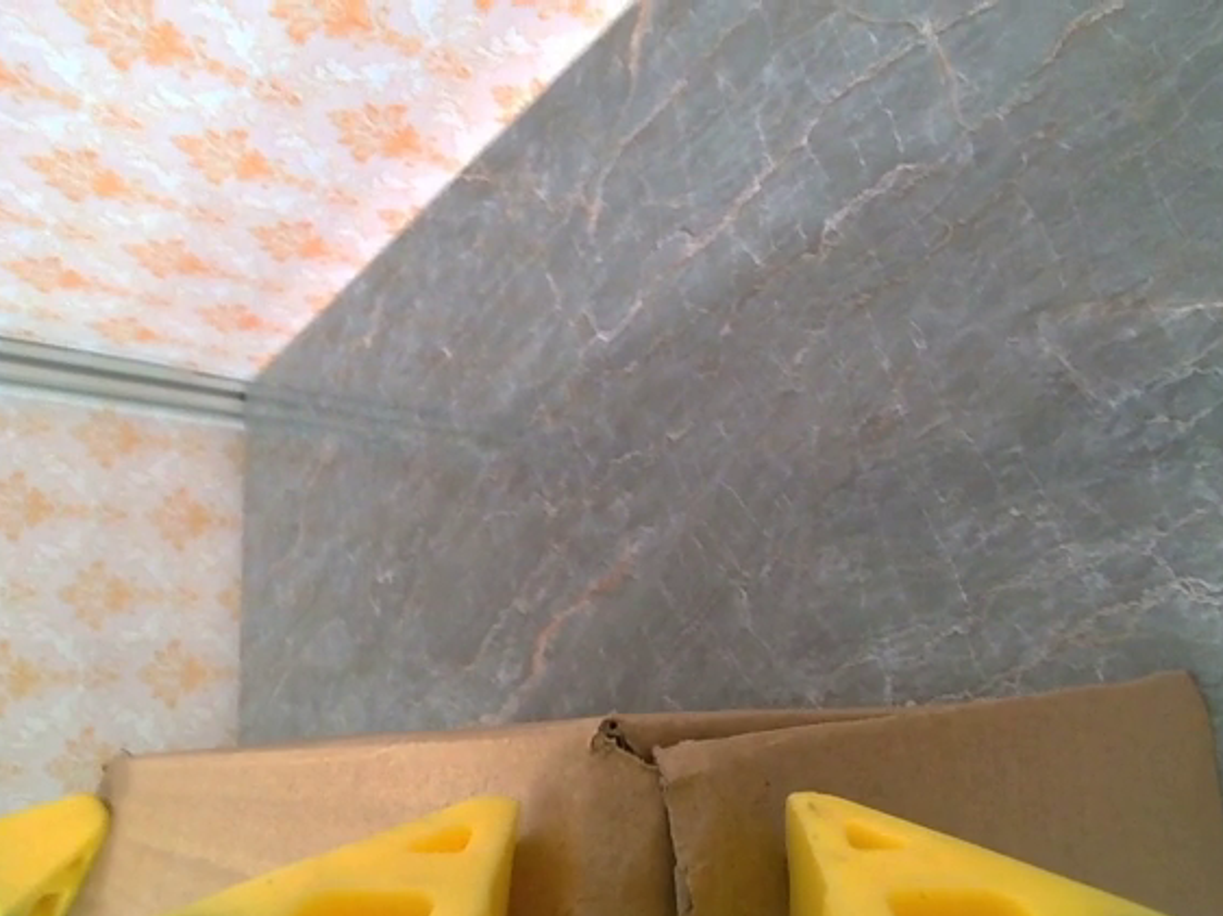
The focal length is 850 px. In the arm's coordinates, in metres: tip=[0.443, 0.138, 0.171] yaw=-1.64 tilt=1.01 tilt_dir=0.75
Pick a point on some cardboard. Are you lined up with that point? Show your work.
Cardboard: at (1089, 784)
Spot straight below the gripper: (662, 834)
Error right in the image ≈ 0.010 m
Error up in the image ≈ -0.002 m
Image right, in the arm's axes = (cos(yaw), sin(yaw)) = (cos(-1.64), sin(-1.64)) = (-0.069, -0.998)
Image up, in the arm's axes = (-sin(yaw), cos(yaw)) = (0.998, -0.069)
Move = error right × image right + error up × image up = 0.010 × (-0.069, -0.998) + (-0.002) × (0.998, -0.069) = (-0.003, -0.010) m
Goal = tip + move = (0.443, 0.138) + (-0.003, -0.010) = (0.440, 0.128) m
Length of the move = √((-0.003)² + (-0.010)²) = 0.010 m
Lined up (within 0.02 m)? 0.010 < 0.02, so yes
